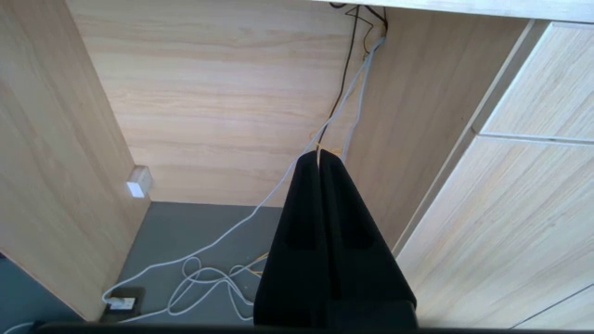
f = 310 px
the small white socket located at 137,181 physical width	3.1 inches
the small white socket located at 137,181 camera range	39.1 inches
